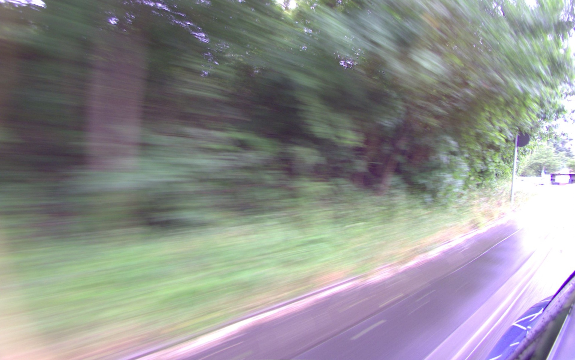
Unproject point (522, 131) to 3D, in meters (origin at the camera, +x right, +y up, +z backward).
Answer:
(9.82, 1.77, -12.23)

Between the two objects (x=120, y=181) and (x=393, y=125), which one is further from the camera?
(x=393, y=125)

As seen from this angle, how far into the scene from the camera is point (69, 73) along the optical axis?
2.87 meters

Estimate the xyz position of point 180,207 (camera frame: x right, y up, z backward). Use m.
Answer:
(-1.39, -0.40, -4.00)

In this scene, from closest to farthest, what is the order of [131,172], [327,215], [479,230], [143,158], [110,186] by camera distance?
1. [110,186]
2. [131,172]
3. [143,158]
4. [327,215]
5. [479,230]

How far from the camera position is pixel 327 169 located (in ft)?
30.7

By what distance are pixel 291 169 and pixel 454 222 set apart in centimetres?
424

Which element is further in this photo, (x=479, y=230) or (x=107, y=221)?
(x=479, y=230)

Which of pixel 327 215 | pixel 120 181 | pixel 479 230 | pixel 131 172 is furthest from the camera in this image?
pixel 479 230

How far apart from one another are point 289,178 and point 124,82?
4812 millimetres

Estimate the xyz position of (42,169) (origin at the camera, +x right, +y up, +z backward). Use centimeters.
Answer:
(-369, 10, -455)

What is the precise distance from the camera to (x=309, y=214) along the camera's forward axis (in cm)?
537

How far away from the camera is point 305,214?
5.13m

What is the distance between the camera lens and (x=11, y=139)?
4.73m

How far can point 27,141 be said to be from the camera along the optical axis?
194 inches

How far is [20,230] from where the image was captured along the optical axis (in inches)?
138

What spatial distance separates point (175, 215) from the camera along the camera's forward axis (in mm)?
3700

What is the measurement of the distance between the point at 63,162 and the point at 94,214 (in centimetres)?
223

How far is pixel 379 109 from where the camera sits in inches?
224

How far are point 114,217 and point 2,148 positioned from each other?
9.07 feet

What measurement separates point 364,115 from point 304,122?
232 centimetres

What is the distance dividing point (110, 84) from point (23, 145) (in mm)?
2651

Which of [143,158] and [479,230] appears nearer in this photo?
[143,158]
